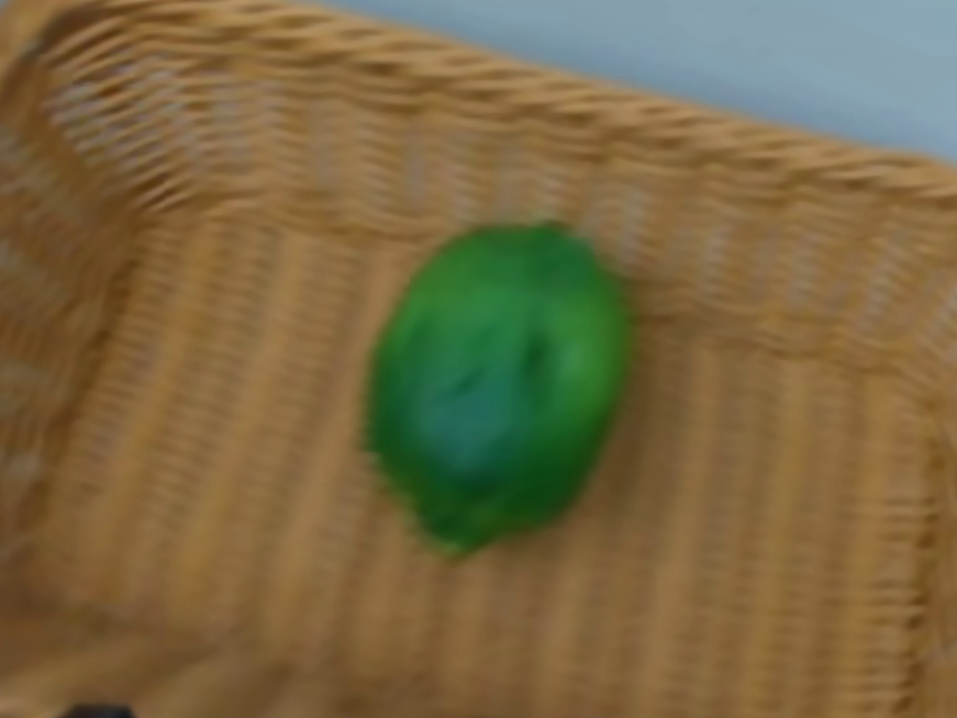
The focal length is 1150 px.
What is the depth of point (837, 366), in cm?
34.1
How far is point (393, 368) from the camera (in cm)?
26.7
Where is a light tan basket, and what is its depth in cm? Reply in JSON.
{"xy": [822, 184], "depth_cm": 29.8}
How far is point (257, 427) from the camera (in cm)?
31.5
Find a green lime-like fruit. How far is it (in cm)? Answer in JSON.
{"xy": [492, 383], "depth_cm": 26.1}
